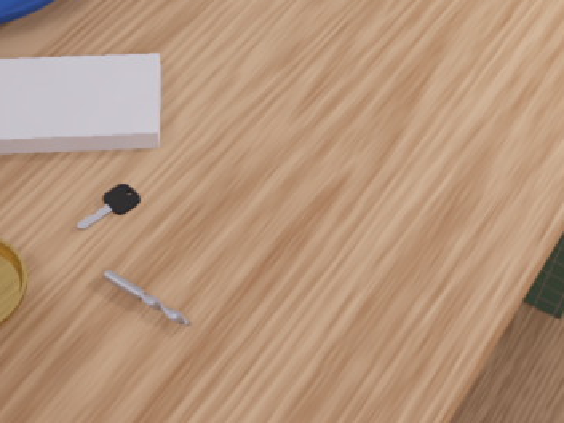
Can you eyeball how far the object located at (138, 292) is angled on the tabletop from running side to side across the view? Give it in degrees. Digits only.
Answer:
34
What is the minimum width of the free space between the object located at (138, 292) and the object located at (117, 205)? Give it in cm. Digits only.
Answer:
3.9
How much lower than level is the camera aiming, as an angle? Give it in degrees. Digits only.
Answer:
52
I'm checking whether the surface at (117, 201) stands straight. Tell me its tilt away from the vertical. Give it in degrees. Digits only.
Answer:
90
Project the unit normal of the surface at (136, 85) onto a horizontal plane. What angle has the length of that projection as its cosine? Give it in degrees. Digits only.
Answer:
90
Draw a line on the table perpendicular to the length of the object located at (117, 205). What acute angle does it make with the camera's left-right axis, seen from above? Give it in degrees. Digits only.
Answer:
45
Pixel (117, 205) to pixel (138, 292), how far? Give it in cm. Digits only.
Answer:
7.4
